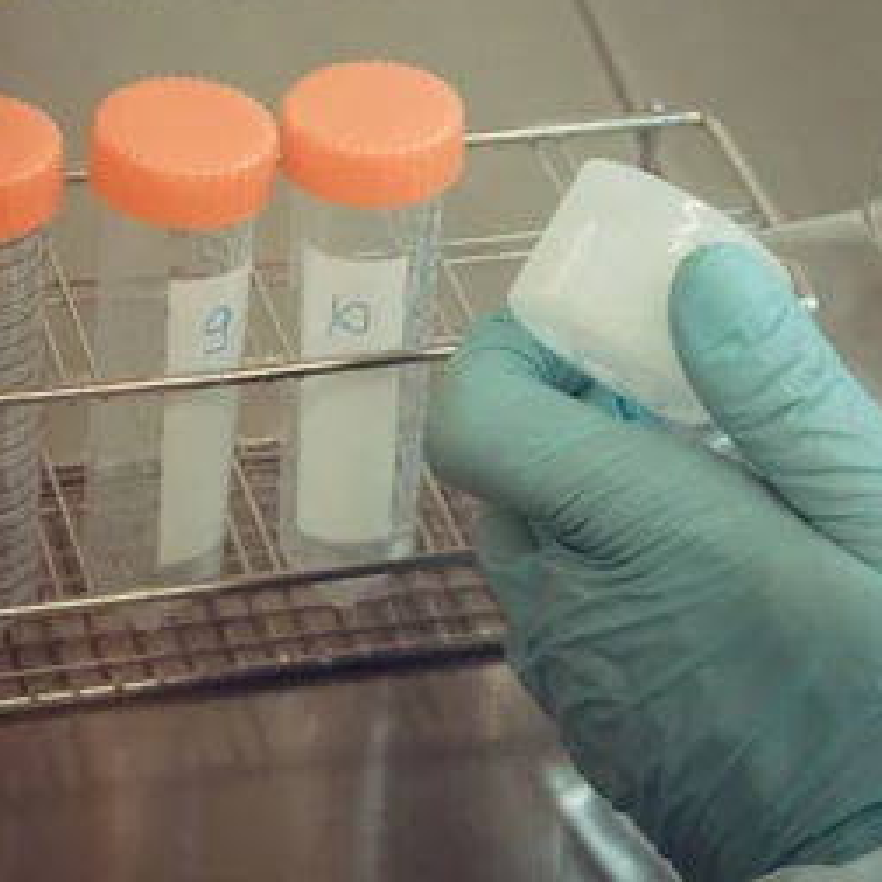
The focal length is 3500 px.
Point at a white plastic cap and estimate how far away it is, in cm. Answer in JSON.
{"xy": [621, 281], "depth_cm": 59.7}
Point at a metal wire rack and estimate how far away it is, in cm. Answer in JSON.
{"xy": [78, 617], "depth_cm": 66.9}
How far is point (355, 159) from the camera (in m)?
0.626
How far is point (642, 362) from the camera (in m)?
0.600
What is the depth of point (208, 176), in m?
0.616
